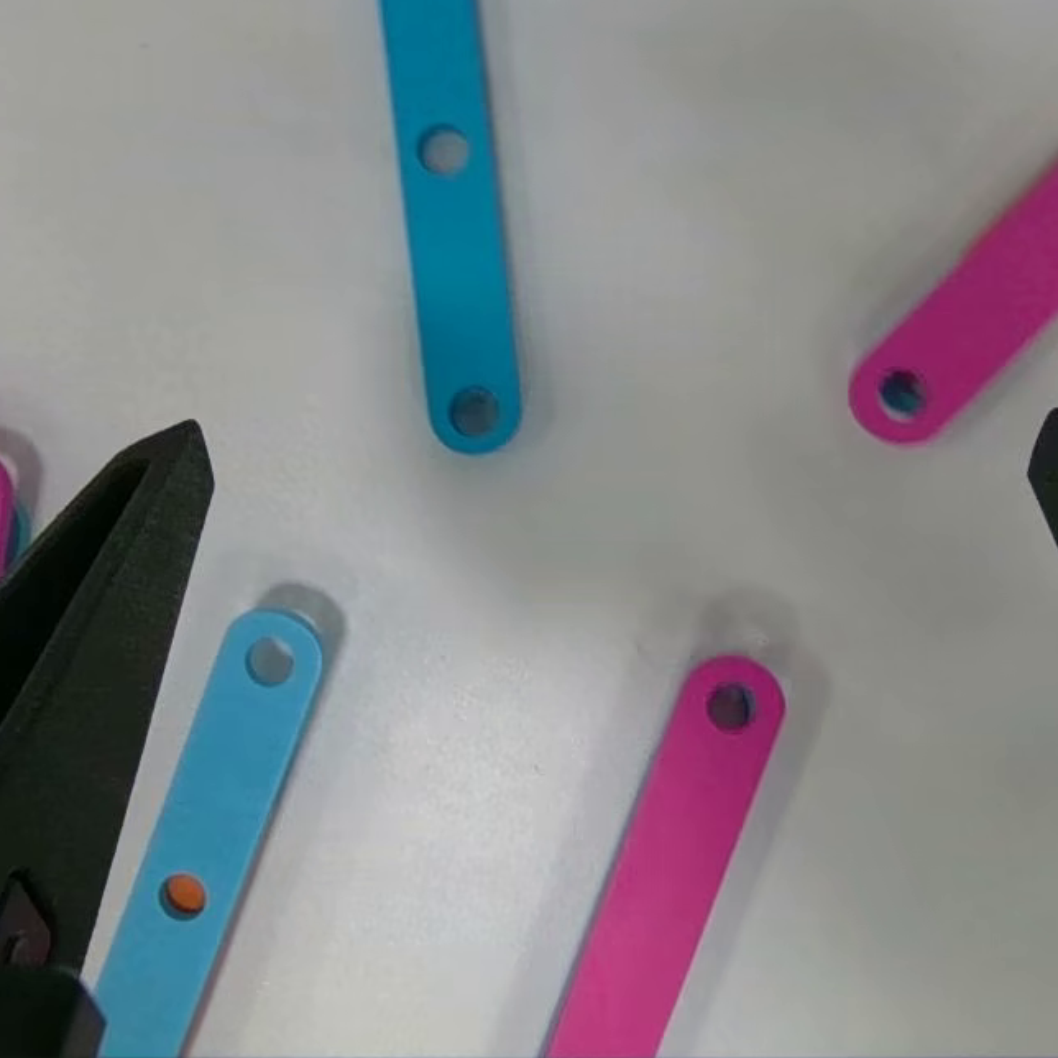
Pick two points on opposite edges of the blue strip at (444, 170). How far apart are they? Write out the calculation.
Actual span ≈ 1.8 cm
Endpoints: (401, 176), (495, 165)
Apparent span = √((495 − 401)² + (176 − 165)²) = 95 px
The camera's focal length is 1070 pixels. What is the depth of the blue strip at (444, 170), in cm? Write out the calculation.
Depth = focal length × actual span ÷ apparent span = 1070 × 1.8 ÷ 95 = 20.3 cm
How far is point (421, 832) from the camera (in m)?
0.216
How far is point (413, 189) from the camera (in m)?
0.204
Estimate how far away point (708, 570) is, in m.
0.213
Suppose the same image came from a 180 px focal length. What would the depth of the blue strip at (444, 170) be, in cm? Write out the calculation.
Depth = focal length × actual span ÷ apparent span = 180 × 1.8 ÷ 95 = 3.4 cm
